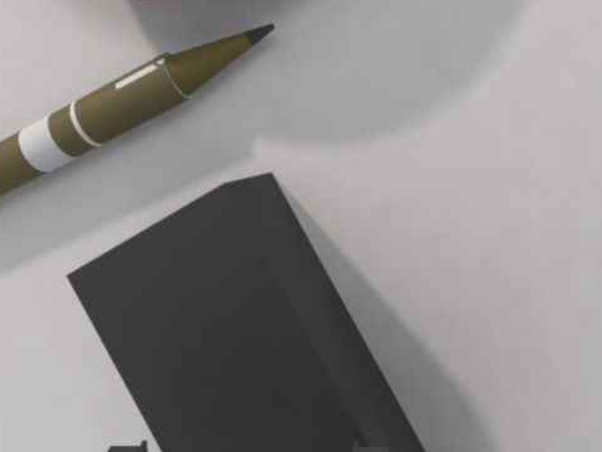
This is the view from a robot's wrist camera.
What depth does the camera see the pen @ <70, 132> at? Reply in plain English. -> Around 126 mm.
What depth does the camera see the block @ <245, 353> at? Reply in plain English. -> Around 104 mm.
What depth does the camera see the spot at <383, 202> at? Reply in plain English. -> Around 124 mm.
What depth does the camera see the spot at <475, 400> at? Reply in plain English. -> Around 126 mm.
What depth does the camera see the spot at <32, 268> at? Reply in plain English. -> Around 144 mm.
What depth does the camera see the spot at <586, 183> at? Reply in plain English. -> Around 116 mm.
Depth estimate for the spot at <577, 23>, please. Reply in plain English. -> About 112 mm from the camera.
